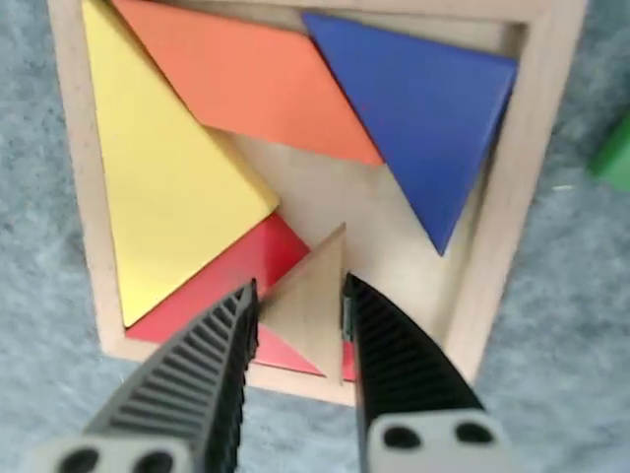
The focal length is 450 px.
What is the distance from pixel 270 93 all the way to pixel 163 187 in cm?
4.5

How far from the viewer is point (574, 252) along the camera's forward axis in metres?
0.12

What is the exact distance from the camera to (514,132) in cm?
10.5

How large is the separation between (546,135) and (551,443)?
0.10 metres

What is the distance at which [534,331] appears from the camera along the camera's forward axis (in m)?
0.13

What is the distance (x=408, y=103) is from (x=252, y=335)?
0.226 feet

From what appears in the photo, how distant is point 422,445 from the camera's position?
6.9cm

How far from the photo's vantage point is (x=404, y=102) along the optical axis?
0.347 feet

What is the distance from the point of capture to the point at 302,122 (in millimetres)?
117

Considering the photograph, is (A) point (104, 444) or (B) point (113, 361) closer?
(A) point (104, 444)

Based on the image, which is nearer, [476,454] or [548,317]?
[476,454]

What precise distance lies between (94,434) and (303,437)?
11.0cm

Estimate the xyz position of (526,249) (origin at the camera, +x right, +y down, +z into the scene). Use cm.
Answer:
(5.8, 0.4, 11.8)

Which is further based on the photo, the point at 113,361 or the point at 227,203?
the point at 113,361

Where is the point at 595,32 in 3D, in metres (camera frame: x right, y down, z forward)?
(0.062, -0.044, 0.096)

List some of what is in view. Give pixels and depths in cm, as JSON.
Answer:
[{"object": "tan triangle", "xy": [309, 309], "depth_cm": 12.3}]

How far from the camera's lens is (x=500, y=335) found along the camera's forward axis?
13.0 centimetres

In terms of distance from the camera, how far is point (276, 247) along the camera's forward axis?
0.14 metres
